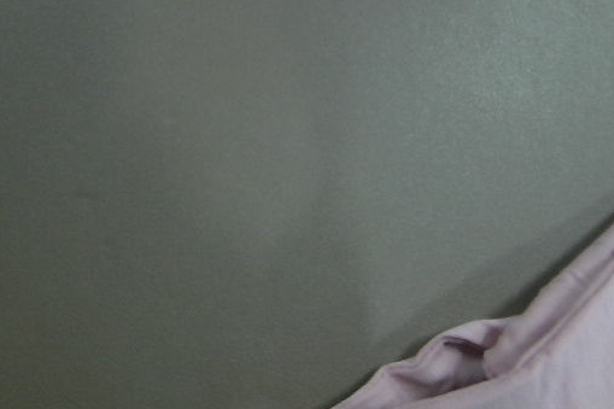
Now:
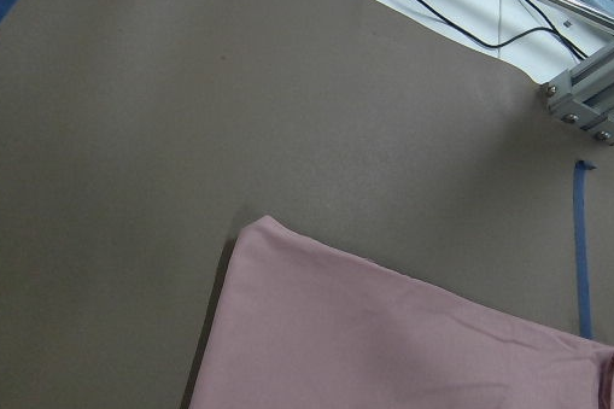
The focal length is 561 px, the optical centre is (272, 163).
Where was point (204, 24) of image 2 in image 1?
out of view
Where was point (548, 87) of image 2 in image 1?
out of view
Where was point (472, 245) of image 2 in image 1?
out of view
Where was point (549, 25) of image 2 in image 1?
out of view
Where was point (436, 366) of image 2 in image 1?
out of view
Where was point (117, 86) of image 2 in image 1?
out of view
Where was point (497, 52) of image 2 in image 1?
out of view
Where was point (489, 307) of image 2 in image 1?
out of view
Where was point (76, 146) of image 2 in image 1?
out of view
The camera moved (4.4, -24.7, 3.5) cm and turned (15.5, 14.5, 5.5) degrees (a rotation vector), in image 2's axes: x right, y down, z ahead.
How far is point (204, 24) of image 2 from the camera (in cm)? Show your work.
Same point in image 1: out of view, so can't triangulate
Depth ~ 35.3 cm
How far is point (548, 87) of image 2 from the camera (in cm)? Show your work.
Same point in image 1: out of view, so can't triangulate
Depth ~ 44.5 cm
